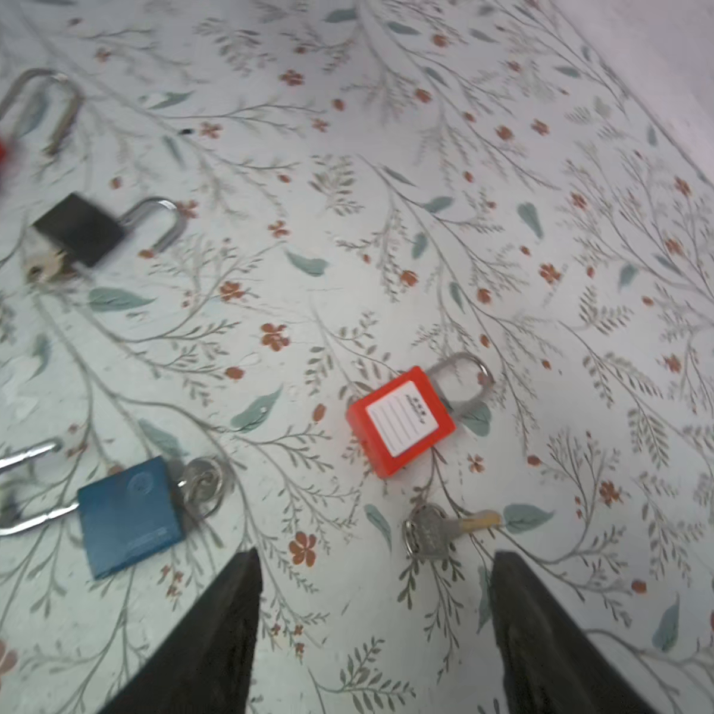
Query: Ignoring left-right and up-down, how far ahead of the fingers along the tool axis is the blue padlock at 130,516? Round it. Answer in a sentence.
Result: Depth-wise, along the approach, the blue padlock at 130,516 lies in front of the fingers by 0.06 meters.
Query: Find the gripper-frame vertical offset from the pointing axis to the black padlock at 78,226. Round it. Answer in a sentence.
Result: The tool-frame vertical offset from the gripper line to the black padlock at 78,226 comes out to 0.04 meters up.
Query: Along the viewing direction, how far away is the red padlock at 400,420? Round it. Answer in a sentence.
Result: Seen from the camera, the red padlock at 400,420 lies at a depth of 0.21 meters.
Query: Need depth of the black padlock at 78,226 from the camera. Round it. Answer in a sentence.
Result: The black padlock at 78,226 sits 0.21 meters from the camera.
Query: What advance is still needed to bring the fingertips level with the thin key at 431,529? Round it. Answer in a sentence.
Result: The fingertips would come level with the thin key at 431,529 after a forward move of 0.08 meters.
Query: Left or right of the claw is the blue padlock at 130,516? Answer in a sentence.
Result: With respect to the fingers, the blue padlock at 130,516 is located on the left.
Query: How far left or right should I steer the arm to line up with the black padlock at 78,226? Round it. Answer in a sentence.
Result: To line the gripper up with the black padlock at 78,226, it needs to move 0.16 meters left.
Query: Right or left: which way to slide the gripper toward the thin key at 431,529? Answer in a sentence.
Result: Relative to the gripper, the thin key at 431,529 is on the right.
